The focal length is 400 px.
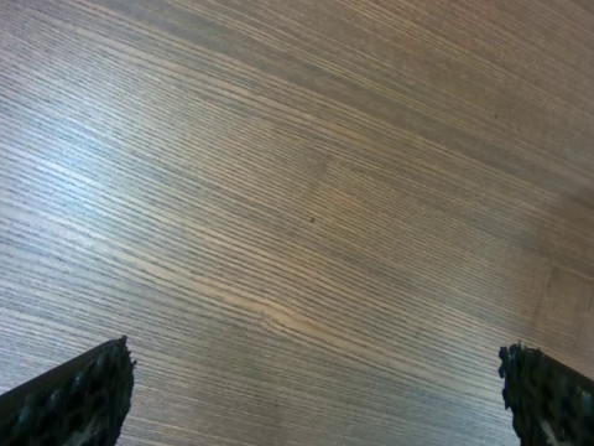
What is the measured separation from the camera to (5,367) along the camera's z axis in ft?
0.62

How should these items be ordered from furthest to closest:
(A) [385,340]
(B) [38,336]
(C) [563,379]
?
(A) [385,340], (B) [38,336], (C) [563,379]

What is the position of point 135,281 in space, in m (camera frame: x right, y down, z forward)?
(-0.079, 0.029, 0.203)

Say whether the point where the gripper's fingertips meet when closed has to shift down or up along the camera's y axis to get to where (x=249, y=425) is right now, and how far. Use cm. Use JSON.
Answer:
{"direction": "down", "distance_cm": 6.9}

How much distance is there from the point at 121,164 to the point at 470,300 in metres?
0.21

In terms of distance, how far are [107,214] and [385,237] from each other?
0.479ft

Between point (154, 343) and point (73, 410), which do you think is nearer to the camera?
point (73, 410)

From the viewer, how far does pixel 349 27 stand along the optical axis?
23.5 cm

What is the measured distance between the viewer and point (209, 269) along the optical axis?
0.21 m

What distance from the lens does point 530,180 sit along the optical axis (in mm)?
249

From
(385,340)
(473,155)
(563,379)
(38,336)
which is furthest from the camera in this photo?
(473,155)

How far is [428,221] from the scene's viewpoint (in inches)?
9.20

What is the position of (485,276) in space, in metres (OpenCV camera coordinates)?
(0.116, 0.033, 0.237)

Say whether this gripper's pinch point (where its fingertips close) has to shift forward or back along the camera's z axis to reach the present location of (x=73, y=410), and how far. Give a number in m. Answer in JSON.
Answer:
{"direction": "back", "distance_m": 0.018}

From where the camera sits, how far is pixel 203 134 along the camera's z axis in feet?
0.70

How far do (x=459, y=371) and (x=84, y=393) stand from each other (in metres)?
0.21

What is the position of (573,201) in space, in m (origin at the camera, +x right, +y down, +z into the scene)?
(0.186, -0.015, 0.254)

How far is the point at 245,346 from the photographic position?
0.686 ft

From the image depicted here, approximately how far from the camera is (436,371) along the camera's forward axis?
22.6 cm

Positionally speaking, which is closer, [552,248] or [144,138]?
[144,138]

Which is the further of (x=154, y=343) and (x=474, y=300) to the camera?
(x=474, y=300)

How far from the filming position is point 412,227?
232mm

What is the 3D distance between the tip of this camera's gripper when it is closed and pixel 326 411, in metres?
0.14

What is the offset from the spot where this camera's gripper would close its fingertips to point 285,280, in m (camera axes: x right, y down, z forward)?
(-0.012, -0.003, 0.121)

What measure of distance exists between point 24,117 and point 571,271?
32.4cm

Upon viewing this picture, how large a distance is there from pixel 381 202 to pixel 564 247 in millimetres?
132

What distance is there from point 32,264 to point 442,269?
0.21m
